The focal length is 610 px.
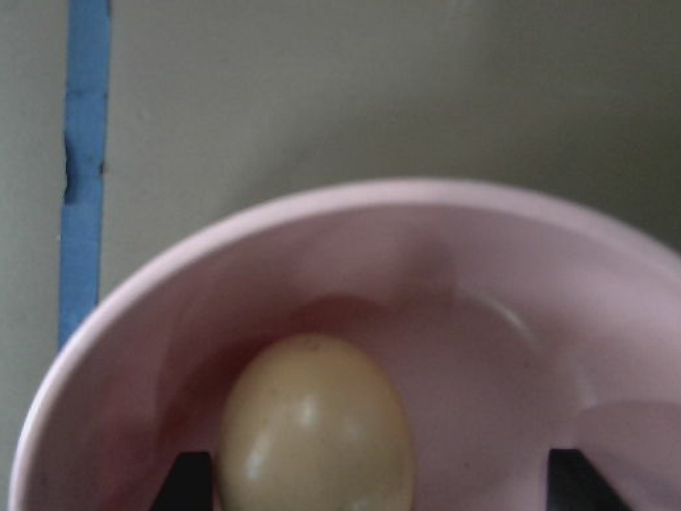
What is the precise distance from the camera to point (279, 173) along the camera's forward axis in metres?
0.141

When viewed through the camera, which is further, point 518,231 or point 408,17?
point 408,17

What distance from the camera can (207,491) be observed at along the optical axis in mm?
139

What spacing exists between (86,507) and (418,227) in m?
0.086

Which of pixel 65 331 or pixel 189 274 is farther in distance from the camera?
pixel 65 331

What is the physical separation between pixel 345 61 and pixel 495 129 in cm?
3.6

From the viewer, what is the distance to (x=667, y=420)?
0.119m

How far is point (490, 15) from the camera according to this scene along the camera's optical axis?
0.130 metres

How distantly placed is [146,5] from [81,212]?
2.02 inches

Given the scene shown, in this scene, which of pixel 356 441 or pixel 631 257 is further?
pixel 356 441

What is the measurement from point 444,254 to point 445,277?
0.011 metres

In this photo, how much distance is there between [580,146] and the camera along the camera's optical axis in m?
0.136

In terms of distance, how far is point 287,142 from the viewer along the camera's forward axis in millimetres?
139

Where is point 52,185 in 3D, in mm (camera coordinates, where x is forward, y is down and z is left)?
(146, -17, 70)

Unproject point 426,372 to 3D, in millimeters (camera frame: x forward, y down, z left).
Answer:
(147, 28, -21)

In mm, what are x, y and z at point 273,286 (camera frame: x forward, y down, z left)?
(133, 7, 15)

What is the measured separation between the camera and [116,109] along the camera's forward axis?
140mm

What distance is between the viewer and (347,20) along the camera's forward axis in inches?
5.17

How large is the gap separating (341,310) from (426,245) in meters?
0.031

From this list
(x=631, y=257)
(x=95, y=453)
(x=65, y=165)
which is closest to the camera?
(x=631, y=257)

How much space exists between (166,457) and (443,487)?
69mm

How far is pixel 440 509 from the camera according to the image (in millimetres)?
157

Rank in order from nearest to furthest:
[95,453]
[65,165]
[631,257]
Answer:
[631,257] → [95,453] → [65,165]
